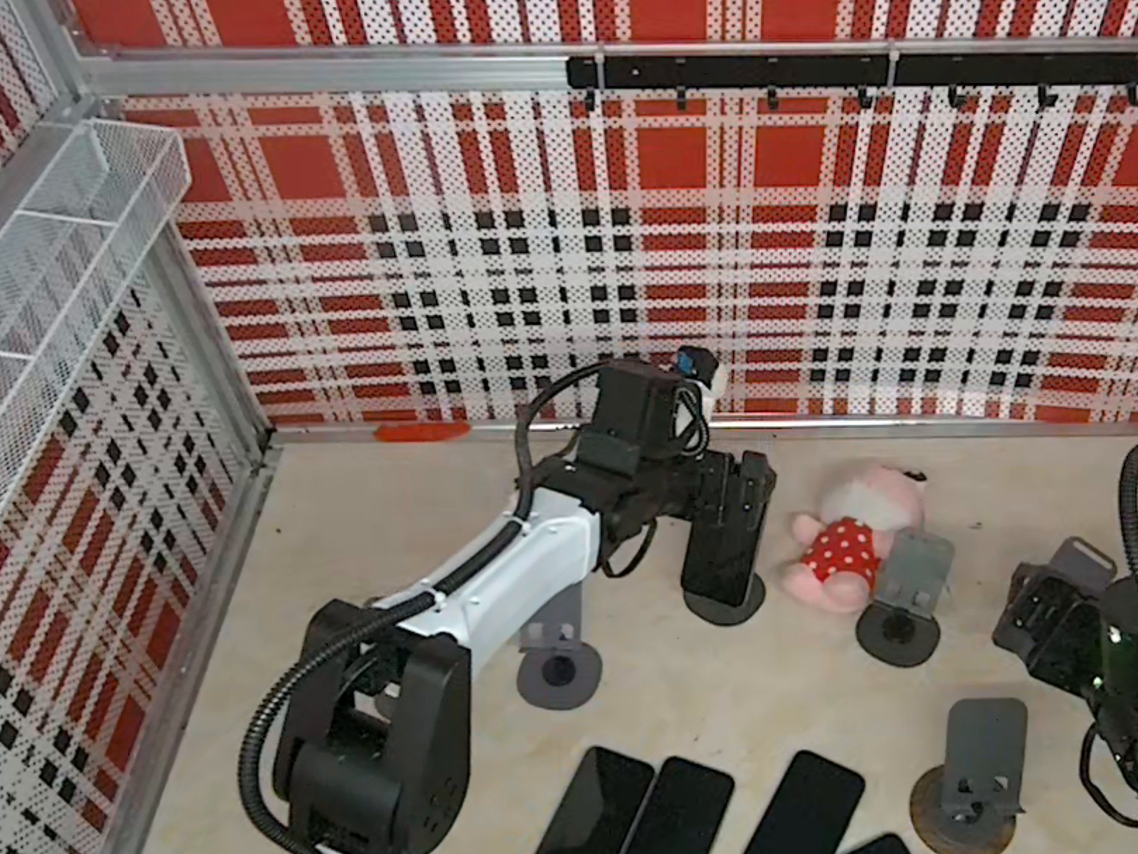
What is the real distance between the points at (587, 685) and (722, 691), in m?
0.134
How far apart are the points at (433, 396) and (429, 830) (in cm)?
77.8
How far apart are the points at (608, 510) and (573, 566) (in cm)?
4.7
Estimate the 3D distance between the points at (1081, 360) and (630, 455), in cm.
69.1
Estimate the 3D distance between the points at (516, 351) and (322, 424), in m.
0.272
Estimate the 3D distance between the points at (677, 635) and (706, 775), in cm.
15.6
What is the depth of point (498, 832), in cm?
91.7
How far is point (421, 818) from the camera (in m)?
0.558
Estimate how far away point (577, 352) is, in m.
1.215
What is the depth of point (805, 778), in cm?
94.5
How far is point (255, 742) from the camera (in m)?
0.513
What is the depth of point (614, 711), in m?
0.993
